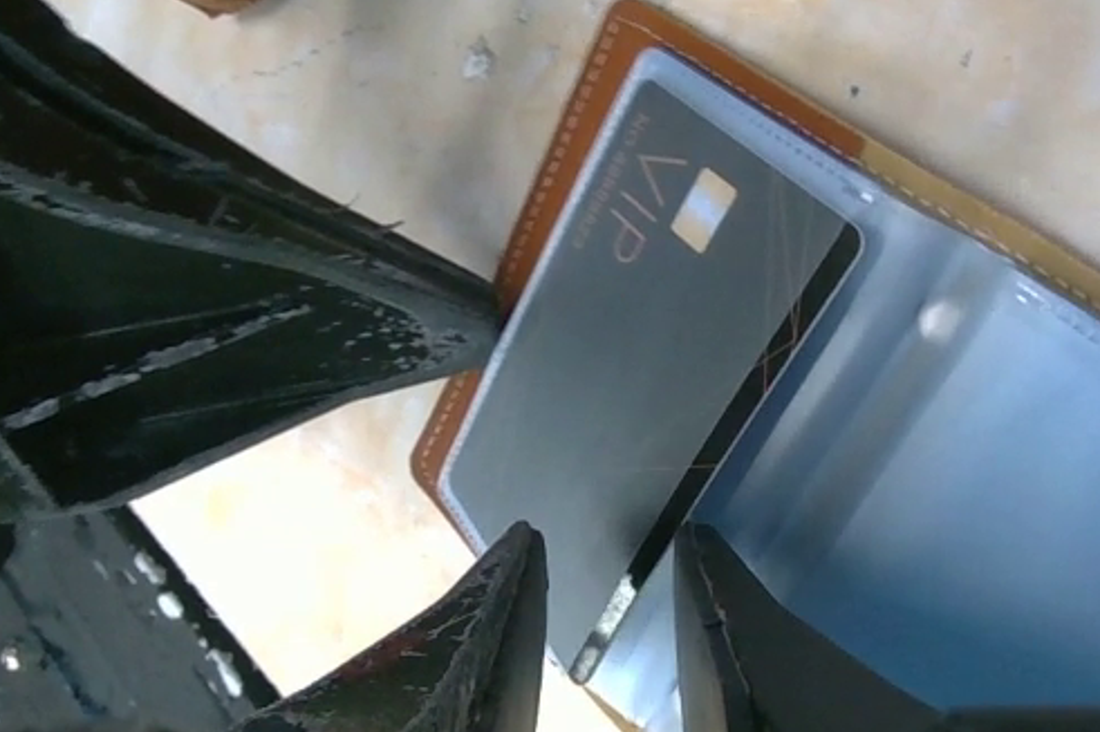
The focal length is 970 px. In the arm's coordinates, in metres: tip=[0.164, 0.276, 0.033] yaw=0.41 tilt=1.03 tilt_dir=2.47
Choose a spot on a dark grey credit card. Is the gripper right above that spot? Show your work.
Dark grey credit card: pixel (700, 254)
Spot straight below the gripper: (627, 538)
Error right in the picture ~ 0.013 m
Error up in the picture ~ 0.043 m
Picture right, in the arm's axes = (cos(yaw), sin(yaw)) = (cos(0.41), sin(0.41)) = (0.917, 0.399)
Picture up, in the arm's axes = (-sin(yaw), cos(yaw)) = (-0.399, 0.917)
Move = error right * picture right + error up * picture up = 0.013 * (0.917, 0.399) + 0.043 * (-0.399, 0.917) = (-0.005, 0.045) m
Target = tip + move = (0.164, 0.276) + (-0.005, 0.045) = (0.159, 0.321) m
Distance to move = sqrt((-0.005)**2 + 0.045**2) = 0.045 m
Lined up (within 0.02 m)? 0.045 >= 0.02, so no
